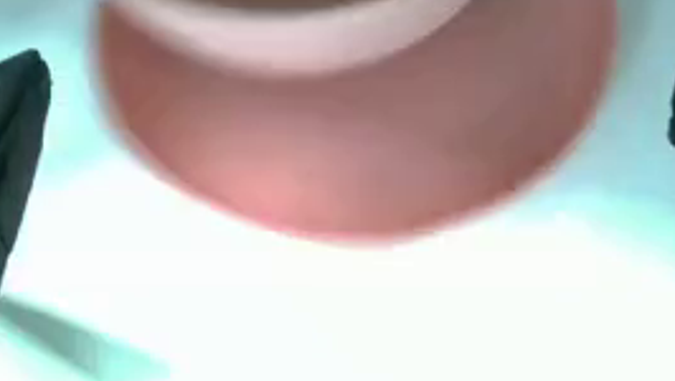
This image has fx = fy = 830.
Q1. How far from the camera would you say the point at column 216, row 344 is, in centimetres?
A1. 23.5 centimetres

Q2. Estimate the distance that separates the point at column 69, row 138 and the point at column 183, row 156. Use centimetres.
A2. 4.4 centimetres

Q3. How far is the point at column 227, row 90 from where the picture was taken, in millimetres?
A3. 249 millimetres

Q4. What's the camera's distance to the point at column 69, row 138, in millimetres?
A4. 261 millimetres

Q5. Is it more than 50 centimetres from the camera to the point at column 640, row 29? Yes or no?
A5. No

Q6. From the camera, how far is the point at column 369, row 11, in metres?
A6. 0.200 metres

